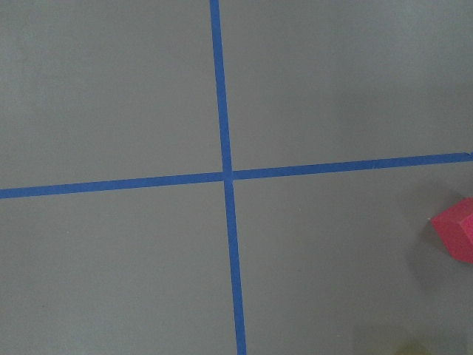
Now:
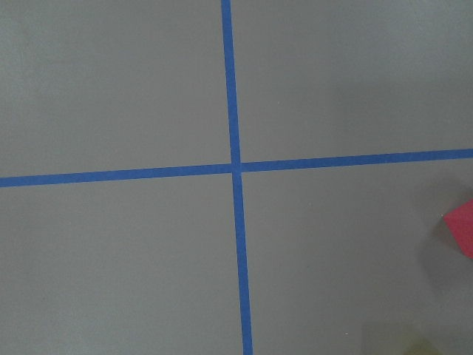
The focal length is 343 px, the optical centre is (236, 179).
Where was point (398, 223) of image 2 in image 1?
[387, 227]
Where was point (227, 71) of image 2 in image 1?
[217, 82]
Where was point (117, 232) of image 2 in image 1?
[113, 240]
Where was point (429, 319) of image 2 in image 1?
[418, 321]
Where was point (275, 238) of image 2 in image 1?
[266, 243]
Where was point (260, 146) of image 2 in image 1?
[251, 155]
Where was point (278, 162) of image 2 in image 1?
[268, 169]
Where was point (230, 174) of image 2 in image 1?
[222, 182]
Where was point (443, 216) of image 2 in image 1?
[430, 219]
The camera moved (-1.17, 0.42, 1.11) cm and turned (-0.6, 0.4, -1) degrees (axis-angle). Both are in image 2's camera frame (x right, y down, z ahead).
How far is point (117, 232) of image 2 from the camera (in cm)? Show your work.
Same point in image 1: (113, 240)
Lens distortion: small
Without the rotation = (113, 240) rotated by (0.6, -0.4, 1) degrees = (109, 234)
Parallax in x = 109 − 117 = -8 px, too small to triangulate
Depth by eye ≈ 35.9 cm
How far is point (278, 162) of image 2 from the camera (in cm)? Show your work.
Same point in image 1: (268, 169)
Lens distortion: small
Without the rotation = (268, 169) rotated by (0.6, -0.4, 1) degrees = (266, 166)
Parallax in x = 266 − 278 = -12 px
Pixels from centre = 266 − 236 = 30 px
Depth = (focal length × move right − pixels from centre × move ahead) ÷ parallax = (343 × (-1.17) − 30 × 1.11) ÷ (-12) = (-401.31 − 33.3) ÷ (-12) = -434.61 ÷ (-12) = 36.2 cm
